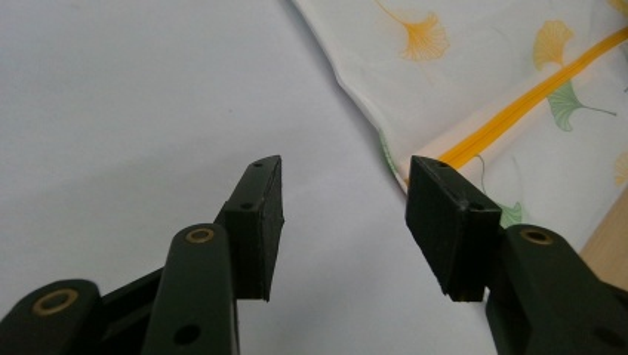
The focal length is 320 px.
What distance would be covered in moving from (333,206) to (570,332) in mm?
120

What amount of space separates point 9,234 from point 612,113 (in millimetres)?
391

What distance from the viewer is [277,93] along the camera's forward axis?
6.67 inches

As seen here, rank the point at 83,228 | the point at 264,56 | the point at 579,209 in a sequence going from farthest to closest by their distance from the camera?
1. the point at 579,209
2. the point at 264,56
3. the point at 83,228

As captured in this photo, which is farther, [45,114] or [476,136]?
[476,136]

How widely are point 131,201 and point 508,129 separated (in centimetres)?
22.8

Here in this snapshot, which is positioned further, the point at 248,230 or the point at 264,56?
the point at 264,56

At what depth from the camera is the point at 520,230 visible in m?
0.07

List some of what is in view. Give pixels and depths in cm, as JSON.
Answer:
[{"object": "cloth", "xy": [474, 67], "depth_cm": 22.0}]

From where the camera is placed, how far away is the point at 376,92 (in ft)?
0.62

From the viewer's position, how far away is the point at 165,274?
61 millimetres

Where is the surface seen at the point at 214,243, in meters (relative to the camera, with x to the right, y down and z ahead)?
(-0.022, 0.014, 0.070)

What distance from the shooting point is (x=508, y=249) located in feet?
0.23

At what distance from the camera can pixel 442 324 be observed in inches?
6.60

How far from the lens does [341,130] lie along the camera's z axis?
17.6cm

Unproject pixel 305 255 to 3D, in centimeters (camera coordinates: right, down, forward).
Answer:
(-0.4, 3.7, 15.3)

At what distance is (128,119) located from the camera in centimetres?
14.3
